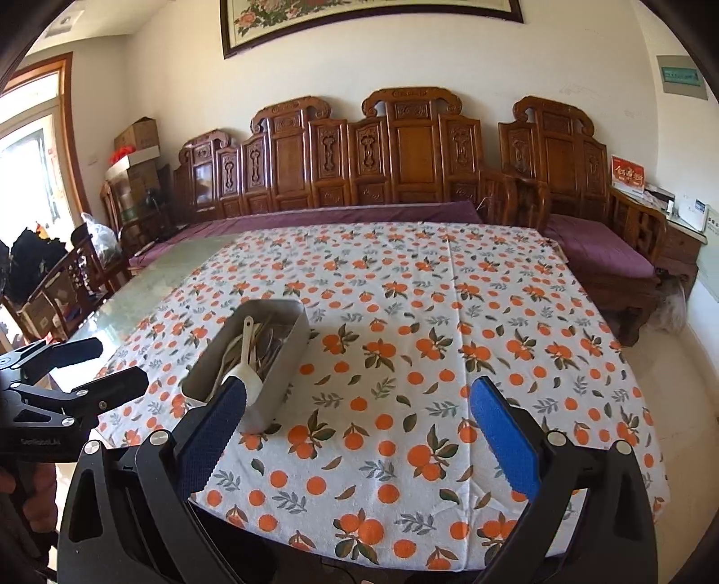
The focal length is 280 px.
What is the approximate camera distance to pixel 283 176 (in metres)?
1.459

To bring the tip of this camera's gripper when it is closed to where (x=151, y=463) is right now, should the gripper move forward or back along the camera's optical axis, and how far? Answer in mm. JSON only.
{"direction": "back", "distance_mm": 77}

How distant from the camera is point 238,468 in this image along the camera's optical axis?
25.3 centimetres

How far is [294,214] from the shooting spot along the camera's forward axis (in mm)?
1410

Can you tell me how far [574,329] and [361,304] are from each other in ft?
1.257

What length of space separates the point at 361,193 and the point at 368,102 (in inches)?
20.51

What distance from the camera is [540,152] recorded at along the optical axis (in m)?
1.043

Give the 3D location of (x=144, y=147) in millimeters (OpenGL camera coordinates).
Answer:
(-1658, 1213, -1411)

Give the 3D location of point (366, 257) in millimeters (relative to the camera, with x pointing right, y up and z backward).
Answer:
(21, 107, -637)

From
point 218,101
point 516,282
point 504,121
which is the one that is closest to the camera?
point 516,282

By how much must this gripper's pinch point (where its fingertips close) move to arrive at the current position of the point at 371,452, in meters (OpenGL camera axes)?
(0.013, -0.122, -0.136)

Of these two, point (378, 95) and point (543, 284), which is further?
point (378, 95)

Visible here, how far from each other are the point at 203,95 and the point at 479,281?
6.815 ft

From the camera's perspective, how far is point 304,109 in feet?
4.122

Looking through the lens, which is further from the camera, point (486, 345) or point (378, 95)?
point (378, 95)

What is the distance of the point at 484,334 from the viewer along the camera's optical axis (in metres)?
0.387

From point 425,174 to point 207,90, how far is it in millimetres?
1599

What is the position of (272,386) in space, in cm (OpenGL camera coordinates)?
(-10.1, -9.8, -30.7)

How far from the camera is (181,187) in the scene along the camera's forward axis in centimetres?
165.7

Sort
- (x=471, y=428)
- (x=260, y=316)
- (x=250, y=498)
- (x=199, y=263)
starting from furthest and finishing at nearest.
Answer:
(x=199, y=263) → (x=260, y=316) → (x=471, y=428) → (x=250, y=498)

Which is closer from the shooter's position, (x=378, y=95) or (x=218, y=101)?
(x=378, y=95)

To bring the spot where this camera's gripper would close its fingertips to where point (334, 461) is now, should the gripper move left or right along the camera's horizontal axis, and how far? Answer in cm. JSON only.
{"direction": "left", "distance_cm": 2.6}

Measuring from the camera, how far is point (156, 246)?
1.397 meters

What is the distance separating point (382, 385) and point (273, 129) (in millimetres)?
1610

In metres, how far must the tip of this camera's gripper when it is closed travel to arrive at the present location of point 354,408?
0.207

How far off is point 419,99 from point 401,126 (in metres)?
0.184

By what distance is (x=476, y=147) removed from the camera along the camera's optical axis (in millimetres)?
1148
